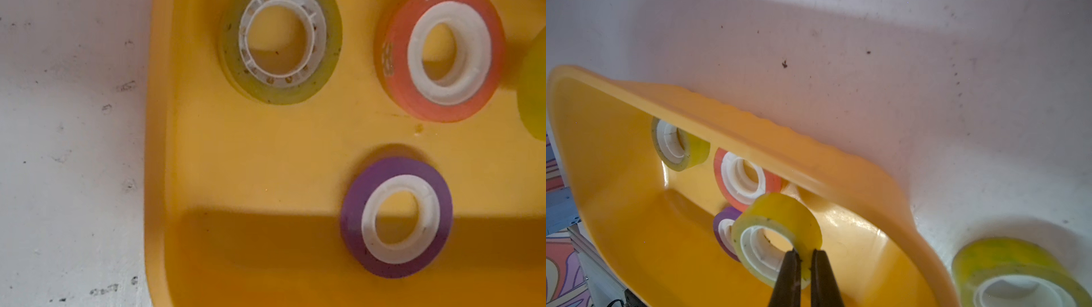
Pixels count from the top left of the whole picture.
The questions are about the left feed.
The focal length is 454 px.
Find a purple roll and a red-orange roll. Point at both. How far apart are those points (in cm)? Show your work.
Purple roll: pixel (351, 217), depth ≈ 20.8 cm
Red-orange roll: pixel (393, 52), depth ≈ 19.3 cm
Difference across the image ≈ 6.8 cm
Depth difference = 20.8 − 19.3 = 1.5 cm
Straight-line distance = √(difference across the image² + depth difference²) = √(6.8² + 1.5²) = 7.0 cm
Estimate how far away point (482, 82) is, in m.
0.198
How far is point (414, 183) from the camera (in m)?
0.209
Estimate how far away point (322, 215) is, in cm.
20.9
